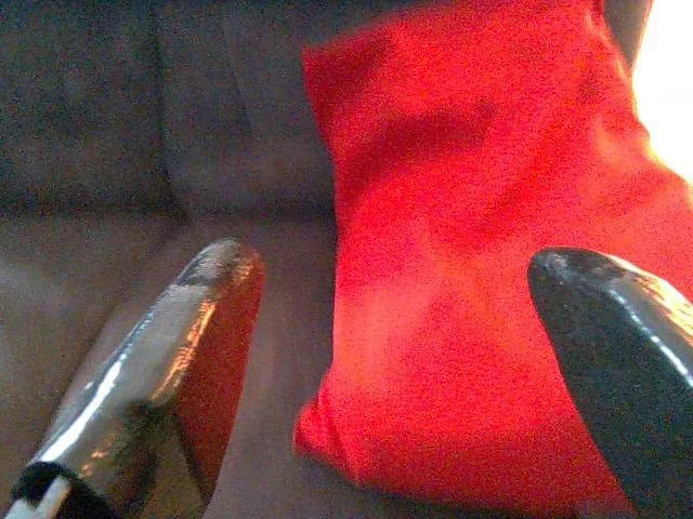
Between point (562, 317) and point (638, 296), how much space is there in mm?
19

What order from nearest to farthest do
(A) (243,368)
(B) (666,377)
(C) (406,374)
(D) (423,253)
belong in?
(B) (666,377) < (A) (243,368) < (C) (406,374) < (D) (423,253)

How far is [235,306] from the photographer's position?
77mm

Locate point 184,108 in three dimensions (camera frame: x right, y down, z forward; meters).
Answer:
(-0.233, -0.210, 0.623)

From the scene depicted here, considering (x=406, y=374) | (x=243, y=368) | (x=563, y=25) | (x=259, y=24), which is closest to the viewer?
(x=243, y=368)

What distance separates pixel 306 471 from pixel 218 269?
1.020 ft

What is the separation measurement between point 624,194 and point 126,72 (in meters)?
0.630

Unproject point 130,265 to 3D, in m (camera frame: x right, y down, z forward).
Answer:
(-0.286, 0.014, 0.574)

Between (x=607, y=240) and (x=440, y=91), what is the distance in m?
0.242

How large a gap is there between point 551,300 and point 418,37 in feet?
1.602

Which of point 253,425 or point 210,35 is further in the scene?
point 210,35

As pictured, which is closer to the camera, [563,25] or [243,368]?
[243,368]

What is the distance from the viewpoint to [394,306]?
0.348 metres

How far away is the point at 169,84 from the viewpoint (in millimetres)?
617

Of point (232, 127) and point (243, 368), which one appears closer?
point (243, 368)

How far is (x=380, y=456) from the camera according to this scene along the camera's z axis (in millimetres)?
292

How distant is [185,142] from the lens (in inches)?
25.25

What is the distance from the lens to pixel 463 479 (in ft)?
0.896

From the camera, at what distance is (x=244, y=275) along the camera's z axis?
83 mm

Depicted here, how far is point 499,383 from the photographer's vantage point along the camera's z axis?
0.885 ft

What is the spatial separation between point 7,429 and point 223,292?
1.502 feet

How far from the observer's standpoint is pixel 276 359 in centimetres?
41.8

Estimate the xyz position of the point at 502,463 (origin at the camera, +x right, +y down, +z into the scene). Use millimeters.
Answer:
(94, 125, 262)
